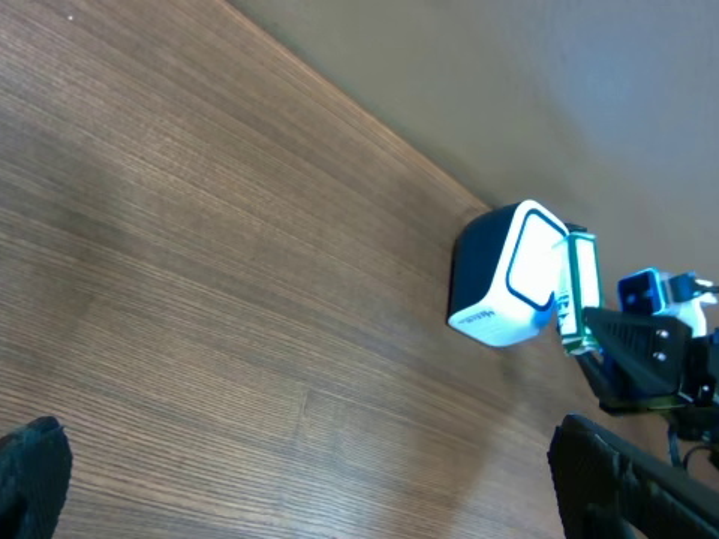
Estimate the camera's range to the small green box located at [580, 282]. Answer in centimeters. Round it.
43
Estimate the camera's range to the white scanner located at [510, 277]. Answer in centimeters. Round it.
45
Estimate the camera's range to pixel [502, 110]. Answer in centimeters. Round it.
48
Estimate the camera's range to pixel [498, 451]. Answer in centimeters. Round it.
48
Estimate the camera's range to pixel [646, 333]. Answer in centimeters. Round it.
39
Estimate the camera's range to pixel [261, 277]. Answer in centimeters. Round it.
36
